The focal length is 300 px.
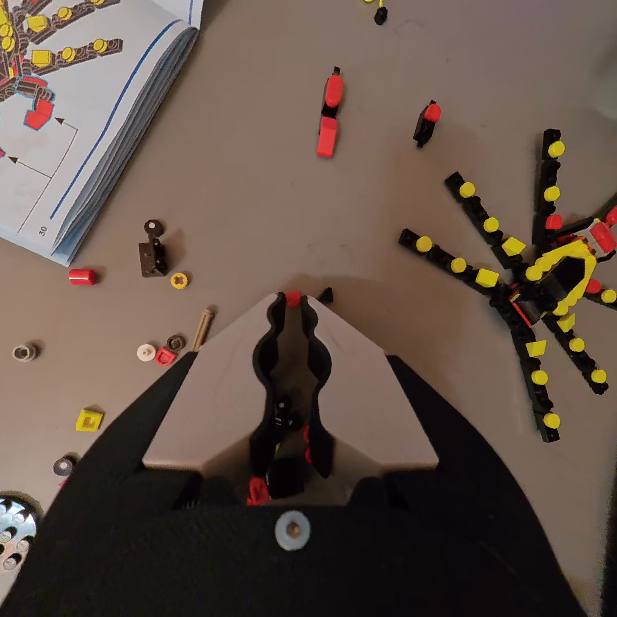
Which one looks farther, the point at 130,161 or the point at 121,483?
the point at 130,161

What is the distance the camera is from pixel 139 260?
14.2cm

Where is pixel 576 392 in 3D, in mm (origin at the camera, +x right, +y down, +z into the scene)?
(163, 52, 187)

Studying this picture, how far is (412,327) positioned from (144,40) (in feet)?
0.61

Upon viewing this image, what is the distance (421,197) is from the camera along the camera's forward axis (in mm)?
178

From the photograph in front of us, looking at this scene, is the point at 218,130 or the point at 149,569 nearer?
the point at 149,569

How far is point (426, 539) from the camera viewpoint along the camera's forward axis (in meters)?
0.05

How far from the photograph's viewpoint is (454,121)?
18.8 centimetres

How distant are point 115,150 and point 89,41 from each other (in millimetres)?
45

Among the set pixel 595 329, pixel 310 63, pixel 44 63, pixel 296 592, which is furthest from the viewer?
pixel 595 329

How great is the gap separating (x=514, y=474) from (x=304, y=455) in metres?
0.12

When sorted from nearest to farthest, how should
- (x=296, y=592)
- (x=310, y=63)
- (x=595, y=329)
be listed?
(x=296, y=592), (x=310, y=63), (x=595, y=329)

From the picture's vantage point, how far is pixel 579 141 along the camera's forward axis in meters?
0.21

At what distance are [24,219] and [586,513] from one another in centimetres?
33.3

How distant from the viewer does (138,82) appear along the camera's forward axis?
5.34 inches

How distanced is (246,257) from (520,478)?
198 mm

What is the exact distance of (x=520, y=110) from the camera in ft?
0.65

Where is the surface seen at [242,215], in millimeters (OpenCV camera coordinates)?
(-34, -47, 156)

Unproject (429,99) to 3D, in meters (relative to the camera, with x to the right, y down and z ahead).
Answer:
(0.070, -0.121, 0.186)

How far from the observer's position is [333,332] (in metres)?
0.10

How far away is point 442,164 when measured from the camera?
18.3 cm

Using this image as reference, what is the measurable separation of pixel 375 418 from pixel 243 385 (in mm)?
36
